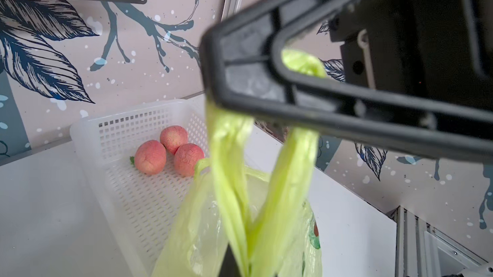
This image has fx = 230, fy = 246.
Which side of the white basket @ (140, 200) would you tap to send it toward the middle of the picture, left or right? left
Where should a robot be, right or left of the white basket @ (140, 200), to push it away from the side edge of the picture it's nearest? left
